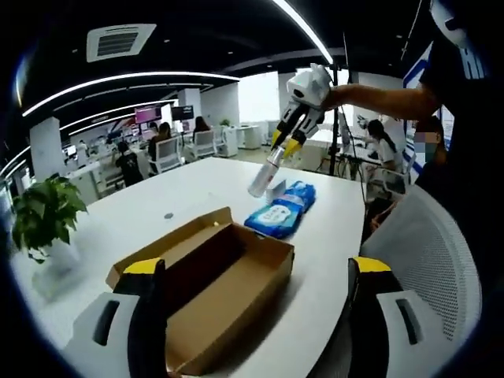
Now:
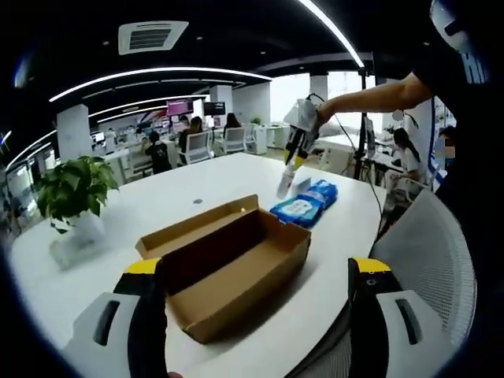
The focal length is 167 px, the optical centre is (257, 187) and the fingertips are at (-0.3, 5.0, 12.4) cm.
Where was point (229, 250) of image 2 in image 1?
[207, 271]
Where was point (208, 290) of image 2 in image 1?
[193, 321]
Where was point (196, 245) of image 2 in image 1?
[171, 269]
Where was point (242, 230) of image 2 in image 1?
[218, 246]
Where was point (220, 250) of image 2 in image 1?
[197, 273]
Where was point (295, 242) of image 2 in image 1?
[279, 259]
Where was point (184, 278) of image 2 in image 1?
[165, 307]
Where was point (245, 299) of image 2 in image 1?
[235, 327]
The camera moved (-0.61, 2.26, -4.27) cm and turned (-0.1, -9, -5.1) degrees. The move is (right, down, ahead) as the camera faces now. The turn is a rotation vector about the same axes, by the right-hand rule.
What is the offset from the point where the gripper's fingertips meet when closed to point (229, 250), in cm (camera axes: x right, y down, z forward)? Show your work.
In image 1: (207, 271)
Lens distortion: too large to triangulate
Depth ≈ 36.6 cm
Right of the camera ≈ -6.6 cm
Down from the camera ≈ 14.5 cm
From the fingertips = (right, down, depth) - fingertips = (-6.6, 14.5, 36.6) - (-0.3, 5.0, 12.4) = (-6.3, 9.5, 24.2) cm
Would closing now pinch that exact spot? no
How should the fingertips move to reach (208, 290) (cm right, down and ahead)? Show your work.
In image 1: (193, 321)
Lens distortion: too large to triangulate
Depth ≈ 28.0 cm
Right of the camera ≈ -10.0 cm
Down from the camera ≈ 20.9 cm
From the fingertips = (right, down, depth) - fingertips = (-10.0, 20.9, 28.0) - (-0.3, 5.0, 12.4) = (-9.7, 15.9, 15.6) cm
Would closing now pinch that exact spot? no
